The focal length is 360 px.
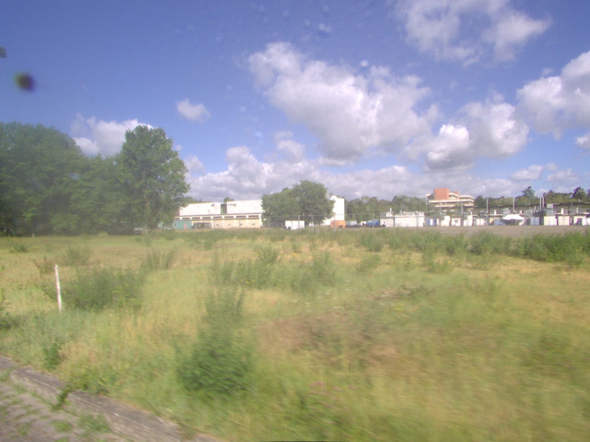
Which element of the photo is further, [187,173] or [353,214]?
[187,173]

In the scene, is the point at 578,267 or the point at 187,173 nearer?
the point at 578,267

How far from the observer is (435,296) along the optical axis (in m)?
6.88

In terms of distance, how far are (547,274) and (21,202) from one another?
52500 mm

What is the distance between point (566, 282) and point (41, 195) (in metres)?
49.5

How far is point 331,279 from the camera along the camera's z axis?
26.6ft

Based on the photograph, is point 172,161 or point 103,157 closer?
point 172,161

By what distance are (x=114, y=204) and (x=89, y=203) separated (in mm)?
7152

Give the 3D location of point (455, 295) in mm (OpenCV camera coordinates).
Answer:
(2755, 1230, 6168)

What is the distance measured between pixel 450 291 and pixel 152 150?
1552 inches

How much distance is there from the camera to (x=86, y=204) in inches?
1620

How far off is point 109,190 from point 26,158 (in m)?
12.5

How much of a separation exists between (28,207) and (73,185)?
5.97 metres

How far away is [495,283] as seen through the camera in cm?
729

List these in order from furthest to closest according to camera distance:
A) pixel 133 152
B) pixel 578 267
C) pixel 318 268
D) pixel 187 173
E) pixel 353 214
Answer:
pixel 187 173 > pixel 133 152 > pixel 353 214 > pixel 578 267 > pixel 318 268

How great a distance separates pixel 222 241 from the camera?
26.8 metres

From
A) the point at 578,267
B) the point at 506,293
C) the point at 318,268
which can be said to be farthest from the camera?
the point at 578,267

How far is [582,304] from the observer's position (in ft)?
20.0

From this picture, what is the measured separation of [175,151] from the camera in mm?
41906

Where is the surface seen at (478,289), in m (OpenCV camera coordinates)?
(3.46, 1.24, 6.77)

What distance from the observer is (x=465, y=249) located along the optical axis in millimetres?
13034

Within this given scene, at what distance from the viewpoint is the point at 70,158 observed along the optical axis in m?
44.3

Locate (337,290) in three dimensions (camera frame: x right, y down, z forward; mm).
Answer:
(868, 1361, 7291)
